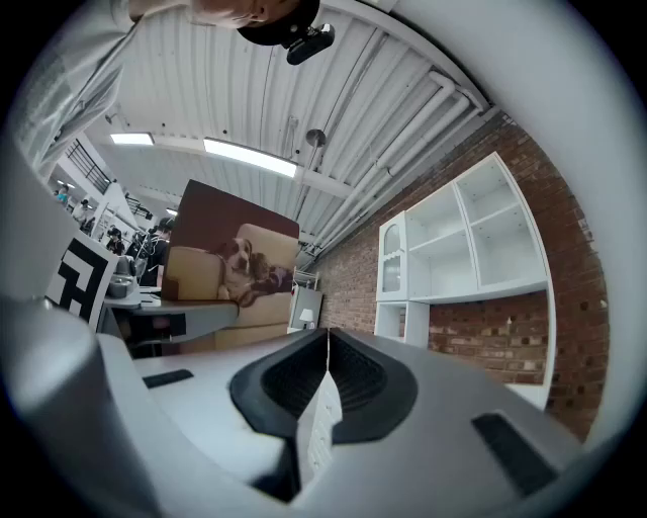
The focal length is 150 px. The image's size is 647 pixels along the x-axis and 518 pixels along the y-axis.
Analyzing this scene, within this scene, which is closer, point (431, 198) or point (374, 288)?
point (431, 198)

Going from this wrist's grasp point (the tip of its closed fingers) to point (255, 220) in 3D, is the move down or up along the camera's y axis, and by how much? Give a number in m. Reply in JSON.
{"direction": "up", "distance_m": 0.096}

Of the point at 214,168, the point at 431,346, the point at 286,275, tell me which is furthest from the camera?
the point at 214,168

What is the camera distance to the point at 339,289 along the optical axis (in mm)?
2521

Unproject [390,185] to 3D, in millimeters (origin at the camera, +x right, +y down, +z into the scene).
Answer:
(722, -779, 1550)

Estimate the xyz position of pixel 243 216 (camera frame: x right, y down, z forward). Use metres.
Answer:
(-0.098, -0.046, 0.164)

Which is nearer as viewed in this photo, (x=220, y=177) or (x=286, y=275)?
(x=286, y=275)

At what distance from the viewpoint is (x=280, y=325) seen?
0.197 meters

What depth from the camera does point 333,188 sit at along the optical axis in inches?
80.28

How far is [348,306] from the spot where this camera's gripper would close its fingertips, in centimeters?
211.6

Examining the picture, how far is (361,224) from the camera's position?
2.387 metres

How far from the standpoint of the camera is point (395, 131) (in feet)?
4.084

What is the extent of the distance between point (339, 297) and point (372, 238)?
111.3 centimetres

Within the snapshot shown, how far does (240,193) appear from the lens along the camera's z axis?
258.1 centimetres

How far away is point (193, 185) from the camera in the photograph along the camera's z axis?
123 millimetres

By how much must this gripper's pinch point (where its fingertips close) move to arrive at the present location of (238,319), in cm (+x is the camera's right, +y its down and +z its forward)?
(-9.7, 2.3, 5.1)

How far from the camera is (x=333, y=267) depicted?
3.076 meters

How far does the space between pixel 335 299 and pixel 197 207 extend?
2.597 meters

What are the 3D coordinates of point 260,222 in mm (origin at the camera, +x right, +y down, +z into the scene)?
(-83, -42, 180)

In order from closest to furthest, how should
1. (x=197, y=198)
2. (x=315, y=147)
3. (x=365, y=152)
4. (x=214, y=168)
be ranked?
(x=197, y=198)
(x=315, y=147)
(x=365, y=152)
(x=214, y=168)

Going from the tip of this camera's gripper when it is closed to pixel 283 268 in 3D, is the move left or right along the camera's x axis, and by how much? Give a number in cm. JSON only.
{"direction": "left", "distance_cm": 5.2}

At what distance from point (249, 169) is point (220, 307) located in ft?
8.490

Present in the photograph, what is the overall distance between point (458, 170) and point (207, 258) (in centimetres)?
159.3

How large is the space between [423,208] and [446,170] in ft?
1.872

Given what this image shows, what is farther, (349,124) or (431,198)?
(349,124)

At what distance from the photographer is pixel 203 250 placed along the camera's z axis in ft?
0.440

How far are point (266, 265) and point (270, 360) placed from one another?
0.141 metres
